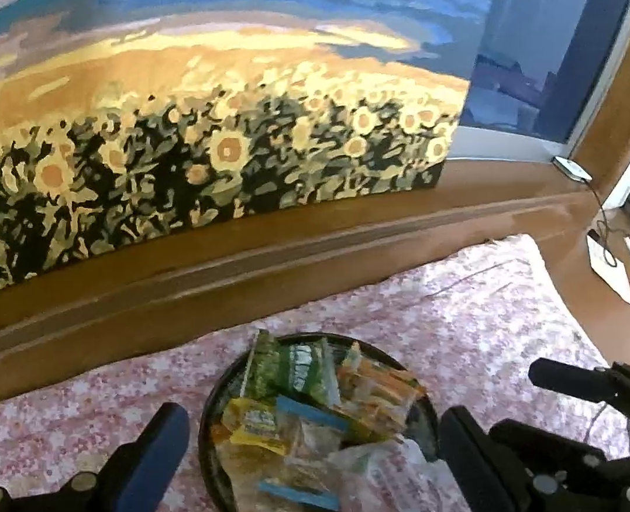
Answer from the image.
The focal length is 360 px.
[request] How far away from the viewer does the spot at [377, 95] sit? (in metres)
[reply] 0.247 m
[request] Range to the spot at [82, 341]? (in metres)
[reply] 0.188 m
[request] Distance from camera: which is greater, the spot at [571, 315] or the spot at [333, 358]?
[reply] the spot at [571, 315]
